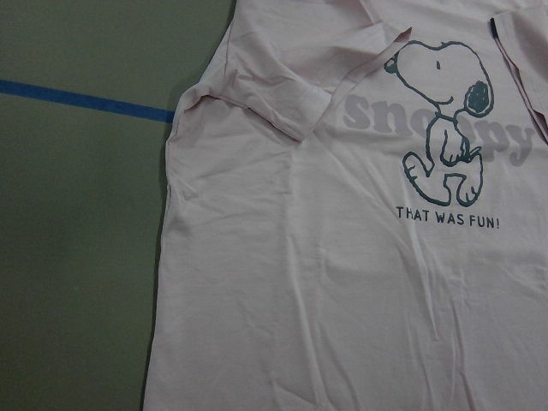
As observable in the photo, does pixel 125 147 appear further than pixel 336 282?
No

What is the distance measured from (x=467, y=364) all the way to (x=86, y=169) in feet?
1.141

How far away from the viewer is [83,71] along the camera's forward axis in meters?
0.303

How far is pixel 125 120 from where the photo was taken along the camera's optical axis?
0.304 meters

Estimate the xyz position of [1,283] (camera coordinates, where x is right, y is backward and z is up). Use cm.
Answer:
(-18.3, -26.5, -5.1)

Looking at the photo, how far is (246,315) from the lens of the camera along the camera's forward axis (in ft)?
0.990

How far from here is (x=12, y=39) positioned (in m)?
0.294

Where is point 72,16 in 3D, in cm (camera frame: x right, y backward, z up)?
(-15.7, -30.8, 14.9)

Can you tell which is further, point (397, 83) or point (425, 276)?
point (397, 83)

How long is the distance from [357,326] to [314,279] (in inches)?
2.05

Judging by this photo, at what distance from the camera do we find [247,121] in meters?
0.327

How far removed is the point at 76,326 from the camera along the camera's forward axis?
0.272 m

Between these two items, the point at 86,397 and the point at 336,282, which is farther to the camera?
the point at 336,282

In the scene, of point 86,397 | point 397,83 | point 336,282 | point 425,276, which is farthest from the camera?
point 397,83

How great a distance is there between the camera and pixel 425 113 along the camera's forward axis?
376mm

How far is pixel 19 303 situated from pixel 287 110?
0.241 m

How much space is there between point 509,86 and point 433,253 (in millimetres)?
202

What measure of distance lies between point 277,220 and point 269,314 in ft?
0.241

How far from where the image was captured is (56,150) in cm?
28.8

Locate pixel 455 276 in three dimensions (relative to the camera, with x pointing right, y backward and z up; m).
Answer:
(0.160, -0.353, -0.061)

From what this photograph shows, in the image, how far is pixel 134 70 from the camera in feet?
1.026

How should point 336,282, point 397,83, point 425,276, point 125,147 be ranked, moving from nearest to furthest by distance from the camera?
point 125,147, point 336,282, point 425,276, point 397,83

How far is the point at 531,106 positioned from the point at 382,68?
171mm
